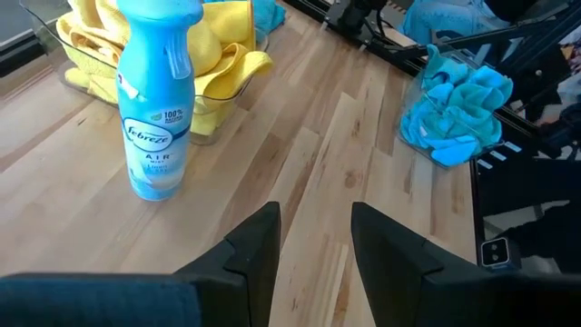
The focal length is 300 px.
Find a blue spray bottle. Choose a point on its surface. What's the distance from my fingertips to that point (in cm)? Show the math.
Where the fingertips would meet: pixel (319, 217), depth ≈ 11.0 cm
Blue spray bottle: pixel (156, 92), depth ≈ 20.8 cm
Ahead = object depth - fingertip depth = 20.8 - 11.0 = 9.8 cm
Right of the fingertips ≈ -10.7 cm
Down from the fingertips ≈ -7.2 cm
Total distance = √(ahead² + right² + down²) = √(9.8² + (-10.7)² + (-7.2)²) = 16.2 cm
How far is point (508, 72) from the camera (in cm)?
66.2
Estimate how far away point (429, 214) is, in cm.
50.4
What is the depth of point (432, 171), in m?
0.570
